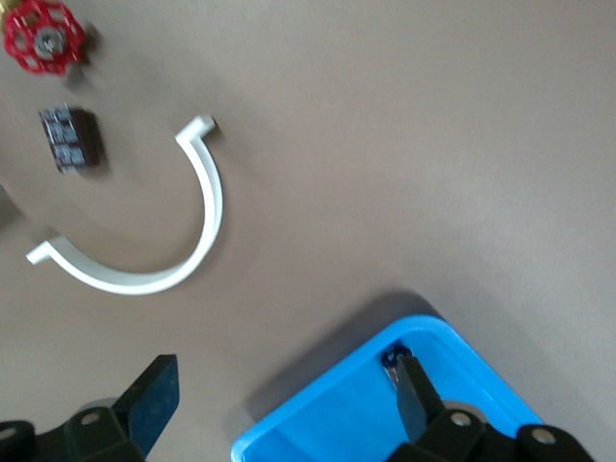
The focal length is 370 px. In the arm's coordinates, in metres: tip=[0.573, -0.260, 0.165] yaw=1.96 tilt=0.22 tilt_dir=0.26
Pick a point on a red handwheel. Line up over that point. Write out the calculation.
Red handwheel: pixel (43, 36)
Going straight down, the gripper lands at: (304, 247)
Error right in the picture ≈ -0.169 m
Error up in the picture ≈ 0.163 m
Picture right, in the arm's axes = (cos(yaw), sin(yaw)) = (cos(1.96), sin(1.96)) = (-0.379, 0.925)
Picture up, in the arm's axes = (-sin(yaw), cos(yaw)) = (-0.925, -0.379)
Move = error right × picture right + error up × picture up = -0.169 × (-0.379, 0.925) + 0.163 × (-0.925, -0.379) = (-0.087, -0.218) m
Goal = tip + move = (0.573, -0.260) + (-0.087, -0.218) = (0.486, -0.478) m
Distance to move = √((-0.087)² + (-0.218)²) = 0.235 m
Lined up before moving (within 0.02 m)? 0.235 ≥ 0.02, so no
